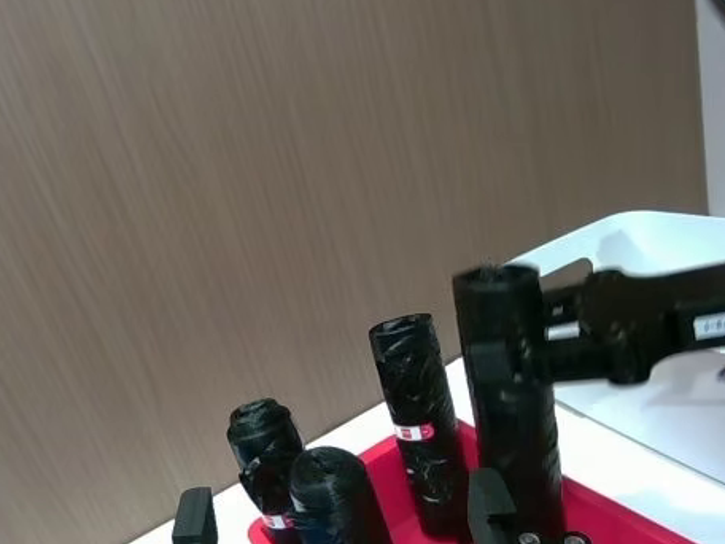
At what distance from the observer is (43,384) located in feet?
1.587

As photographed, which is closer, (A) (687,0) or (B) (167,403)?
(B) (167,403)

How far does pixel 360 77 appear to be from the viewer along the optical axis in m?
0.594

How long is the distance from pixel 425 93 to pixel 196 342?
0.328m

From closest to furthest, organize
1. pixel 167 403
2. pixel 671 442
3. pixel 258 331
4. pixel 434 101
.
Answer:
pixel 671 442
pixel 167 403
pixel 258 331
pixel 434 101

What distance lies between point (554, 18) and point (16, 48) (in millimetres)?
535

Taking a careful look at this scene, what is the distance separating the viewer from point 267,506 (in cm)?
38.0

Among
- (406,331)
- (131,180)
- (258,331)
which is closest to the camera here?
(406,331)

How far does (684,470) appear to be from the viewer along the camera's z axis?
46.2 cm

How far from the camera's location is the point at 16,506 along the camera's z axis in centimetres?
48.1

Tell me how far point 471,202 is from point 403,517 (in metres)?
0.341

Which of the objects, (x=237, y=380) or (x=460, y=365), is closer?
(x=237, y=380)

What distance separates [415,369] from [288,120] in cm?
26.9

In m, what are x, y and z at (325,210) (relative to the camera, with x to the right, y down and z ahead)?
(-0.036, -0.057, 0.595)

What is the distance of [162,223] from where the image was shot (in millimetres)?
520

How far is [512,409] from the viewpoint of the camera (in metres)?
0.306

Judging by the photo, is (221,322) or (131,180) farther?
(221,322)

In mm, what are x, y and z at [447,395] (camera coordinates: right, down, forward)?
(58, 86, 437)

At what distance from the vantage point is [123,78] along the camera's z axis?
0.493 m

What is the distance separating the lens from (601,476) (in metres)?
0.481

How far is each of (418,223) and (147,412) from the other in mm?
321

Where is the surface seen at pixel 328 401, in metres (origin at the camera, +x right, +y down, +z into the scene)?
(-0.035, 0.130, 0.623)

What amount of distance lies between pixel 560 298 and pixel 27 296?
1.283 feet
